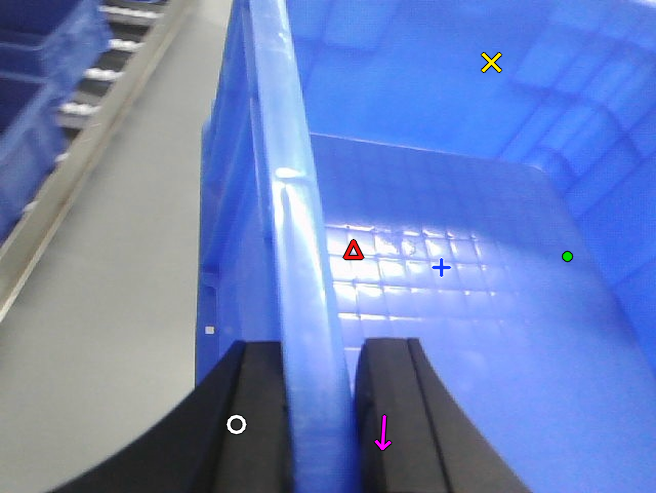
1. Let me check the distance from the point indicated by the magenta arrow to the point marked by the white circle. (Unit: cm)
My estimate is 2.4 centimeters.
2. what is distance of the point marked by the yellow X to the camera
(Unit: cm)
Somewhere near 33.9 centimeters.
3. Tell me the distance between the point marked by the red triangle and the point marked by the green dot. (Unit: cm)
18.4 centimeters
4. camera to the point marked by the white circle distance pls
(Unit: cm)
The depth is 8.3 centimeters.
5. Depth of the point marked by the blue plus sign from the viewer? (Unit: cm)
Close to 35.6 centimeters.
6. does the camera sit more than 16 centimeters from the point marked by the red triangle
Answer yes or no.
yes
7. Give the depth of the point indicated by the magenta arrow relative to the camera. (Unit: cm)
7.6 centimeters, roughly.
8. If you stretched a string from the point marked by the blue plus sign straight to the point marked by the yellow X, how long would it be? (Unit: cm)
Roughly 14.2 centimeters.
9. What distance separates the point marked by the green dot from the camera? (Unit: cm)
39.7 centimeters from the camera.
